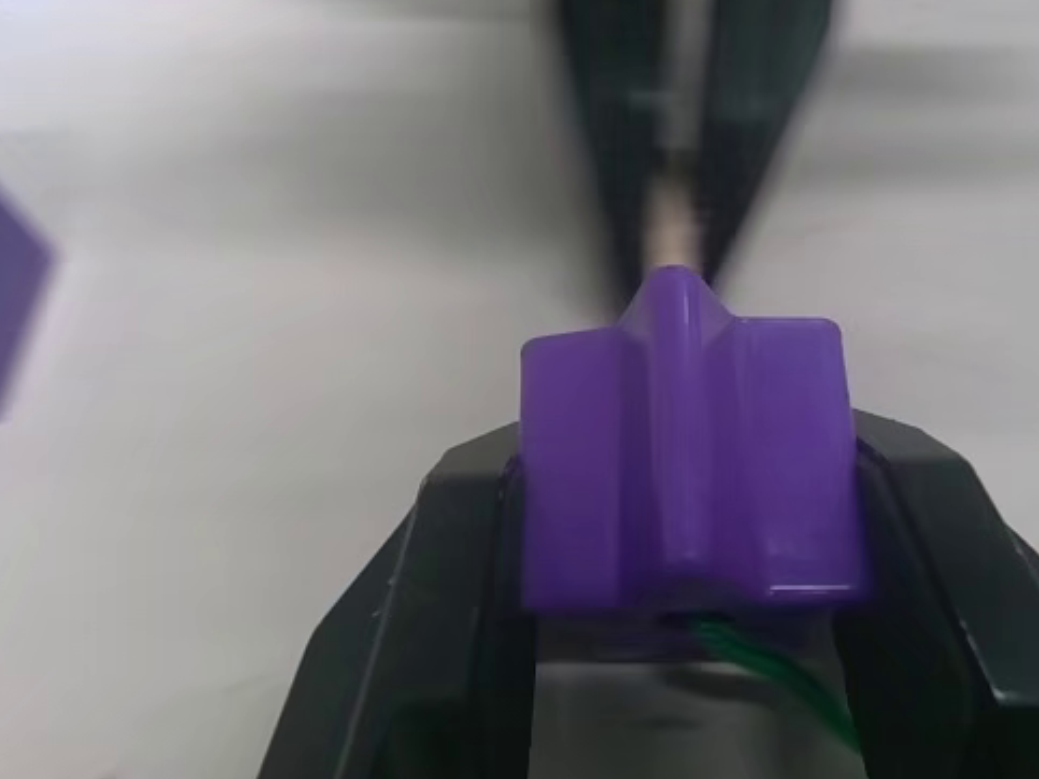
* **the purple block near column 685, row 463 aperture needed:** 3.0 centimetres
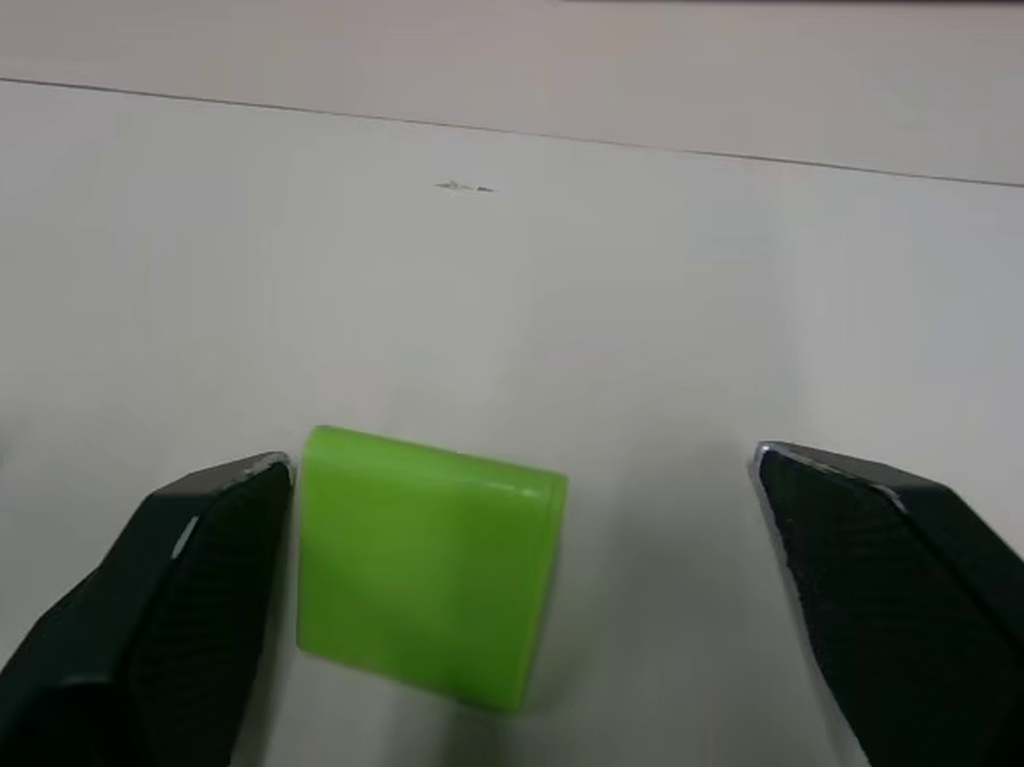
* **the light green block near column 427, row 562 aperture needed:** 3.0 centimetres
